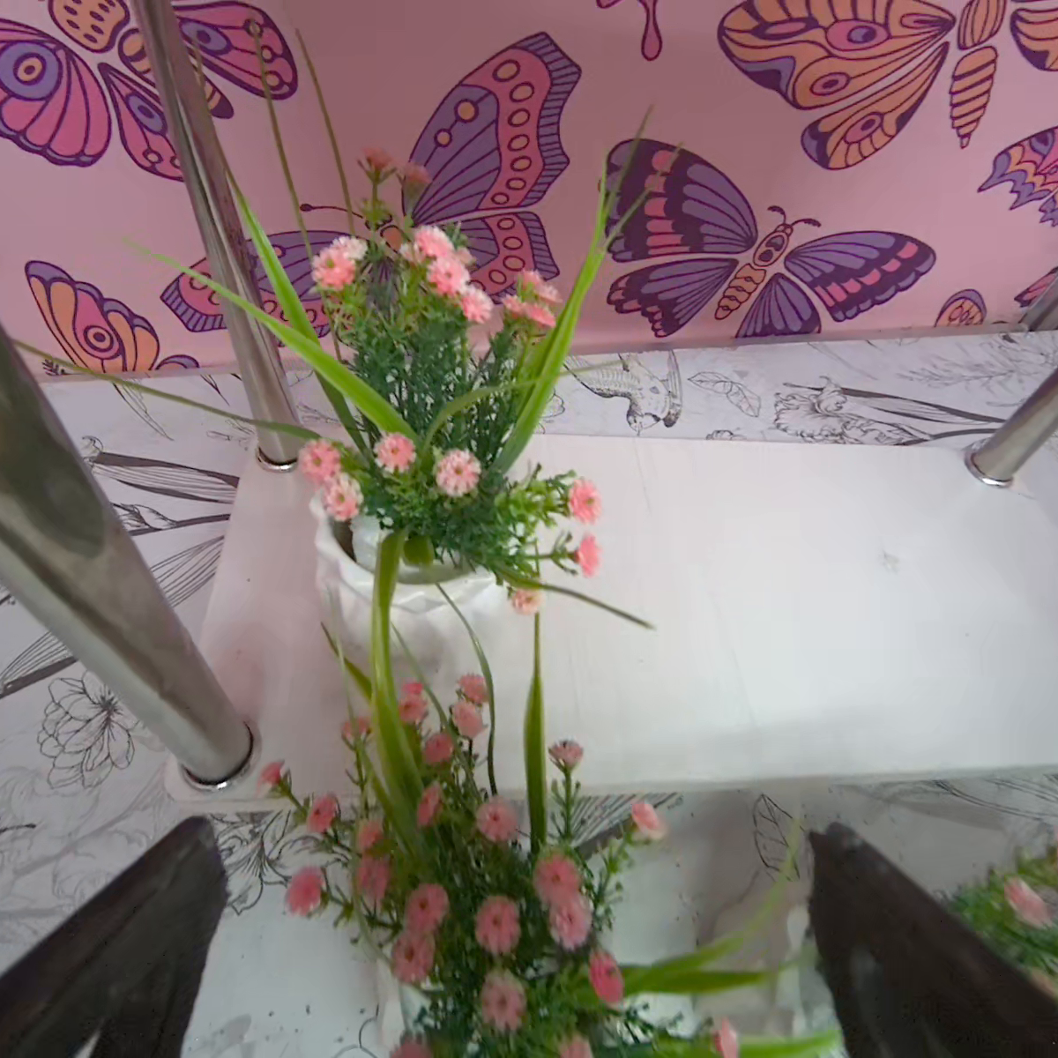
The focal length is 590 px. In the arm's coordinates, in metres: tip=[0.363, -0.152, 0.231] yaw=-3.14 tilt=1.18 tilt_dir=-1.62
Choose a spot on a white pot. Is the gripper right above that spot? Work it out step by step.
White pot: at (425, 619)
Going straight down, the gripper lands at: (486, 922)
Gap right in the picture ~ -0.024 m
Gap up in the picture ~ 0.092 m
Picture right, in the arm's axes = (cos(yaw), sin(yaw)) = (cos(-3.14), sin(-3.14)) = (-1.000, -0.002)
Picture up, in the arm's axes = (-sin(yaw), cos(yaw)) = (0.002, -1.000)
Move = gap right * picture right + gap up * picture up = -0.024 * (-1.000, -0.002) + 0.092 * (0.002, -1.000) = (0.024, -0.092) m
New position = tip + move = (0.363, -0.152) + (0.024, -0.092) = (0.387, -0.244) m
Length of the move = sqrt(0.024**2 + (-0.092)**2) = 0.095 m
Lined up (within 0.02 m)? 0.095 >= 0.02, so no
